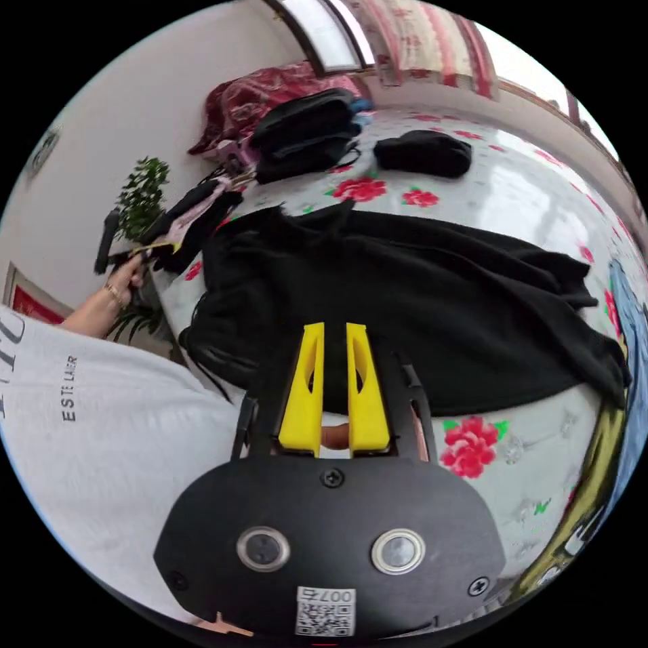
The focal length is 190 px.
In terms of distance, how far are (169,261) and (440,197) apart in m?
0.882

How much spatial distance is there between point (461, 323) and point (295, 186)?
65.1 cm

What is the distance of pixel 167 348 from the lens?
1.199 meters

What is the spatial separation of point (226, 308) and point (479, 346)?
45.1cm

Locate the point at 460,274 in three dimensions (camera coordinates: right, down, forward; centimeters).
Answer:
(21.7, -8.1, 25.2)

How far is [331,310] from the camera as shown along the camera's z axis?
0.300 metres

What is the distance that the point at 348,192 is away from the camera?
44.7cm

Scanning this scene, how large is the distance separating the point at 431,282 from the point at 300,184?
568 mm

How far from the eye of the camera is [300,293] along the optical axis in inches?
12.81

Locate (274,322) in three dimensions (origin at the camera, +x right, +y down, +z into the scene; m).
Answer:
(-0.086, -0.002, 0.320)

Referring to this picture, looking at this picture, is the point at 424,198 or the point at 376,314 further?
the point at 424,198

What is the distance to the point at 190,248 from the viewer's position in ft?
1.827

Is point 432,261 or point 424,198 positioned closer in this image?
point 432,261

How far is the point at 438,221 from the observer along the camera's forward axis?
1.000 feet

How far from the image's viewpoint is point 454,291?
0.247 m

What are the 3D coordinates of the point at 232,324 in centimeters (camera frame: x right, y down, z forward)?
(-17.9, 0.0, 34.9)

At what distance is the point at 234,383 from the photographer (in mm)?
305

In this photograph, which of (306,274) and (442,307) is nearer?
(442,307)

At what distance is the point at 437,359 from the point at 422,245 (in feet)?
0.653

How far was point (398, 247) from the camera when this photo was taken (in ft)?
1.005

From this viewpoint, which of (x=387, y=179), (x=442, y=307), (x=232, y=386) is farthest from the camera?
(x=387, y=179)

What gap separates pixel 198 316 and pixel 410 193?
0.588m

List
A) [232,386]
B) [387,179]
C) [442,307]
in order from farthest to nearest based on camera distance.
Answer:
[387,179], [232,386], [442,307]
